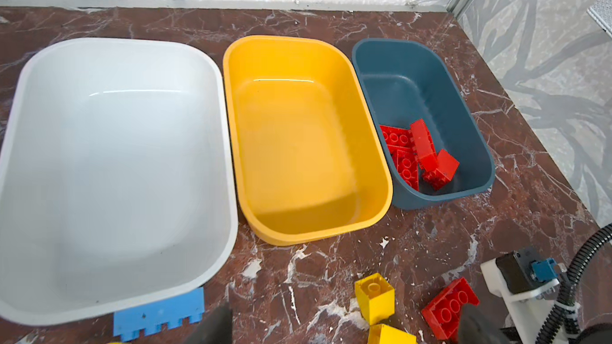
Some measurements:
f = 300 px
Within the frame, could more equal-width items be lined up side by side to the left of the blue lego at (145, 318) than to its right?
no
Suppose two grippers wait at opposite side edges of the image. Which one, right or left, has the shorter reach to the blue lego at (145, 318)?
left
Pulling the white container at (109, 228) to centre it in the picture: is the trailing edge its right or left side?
left
